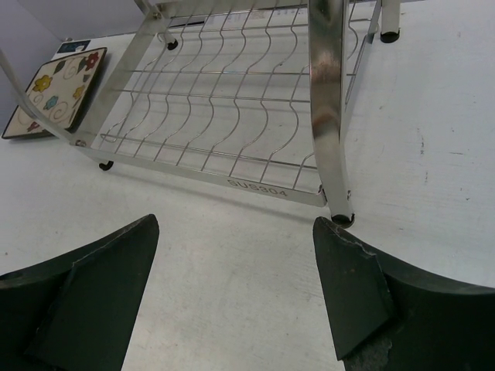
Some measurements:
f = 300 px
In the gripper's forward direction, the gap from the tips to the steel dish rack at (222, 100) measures 31.3 centimeters.
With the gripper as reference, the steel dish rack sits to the left.
